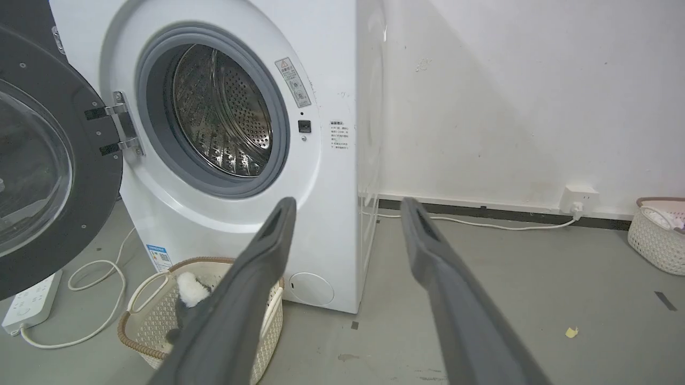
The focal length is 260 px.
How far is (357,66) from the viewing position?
38.6 centimetres

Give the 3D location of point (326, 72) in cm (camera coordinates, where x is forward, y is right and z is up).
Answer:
(39.9, -2.2, 17.6)

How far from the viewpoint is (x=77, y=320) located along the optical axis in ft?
2.206

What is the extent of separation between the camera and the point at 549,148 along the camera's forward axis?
85.1 centimetres

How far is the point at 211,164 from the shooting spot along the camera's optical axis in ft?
2.082

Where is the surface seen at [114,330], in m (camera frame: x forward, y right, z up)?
(0.644, -0.578, -0.361)

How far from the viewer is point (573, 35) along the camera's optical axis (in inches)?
27.63

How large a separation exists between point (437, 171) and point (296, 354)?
0.747 metres

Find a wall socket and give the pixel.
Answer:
(578, 198)

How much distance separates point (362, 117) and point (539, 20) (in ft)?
2.189

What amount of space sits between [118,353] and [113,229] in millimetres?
672

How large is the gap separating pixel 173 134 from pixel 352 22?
480 mm

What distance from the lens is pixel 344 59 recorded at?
0.384 m

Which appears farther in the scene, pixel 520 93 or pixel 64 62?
pixel 520 93

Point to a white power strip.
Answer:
(31, 301)

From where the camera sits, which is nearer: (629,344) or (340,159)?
(340,159)

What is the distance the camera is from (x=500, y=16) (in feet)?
2.391

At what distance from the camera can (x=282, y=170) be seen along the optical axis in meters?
0.522

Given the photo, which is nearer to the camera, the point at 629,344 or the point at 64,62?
the point at 64,62
